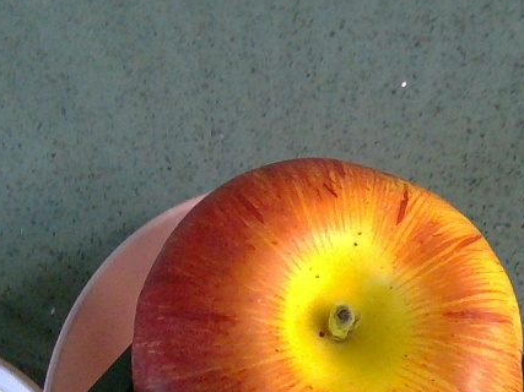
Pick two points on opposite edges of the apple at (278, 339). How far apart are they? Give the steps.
True span: about 6.1 cm
Edge pixels: (133, 339), (522, 339)
Apparent span = 522 - 133 = 389 px
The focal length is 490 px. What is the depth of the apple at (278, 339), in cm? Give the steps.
Depth = focal length * true span / apparent span = 490 * 6.1 / 389 = 7.7 cm
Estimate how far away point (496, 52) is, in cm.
26.5
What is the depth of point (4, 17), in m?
0.285
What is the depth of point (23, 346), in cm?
19.9
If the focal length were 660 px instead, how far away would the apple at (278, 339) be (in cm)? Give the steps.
Depth = focal length * true span / apparent span = 660 * 6.1 / 389 = 10.3 cm
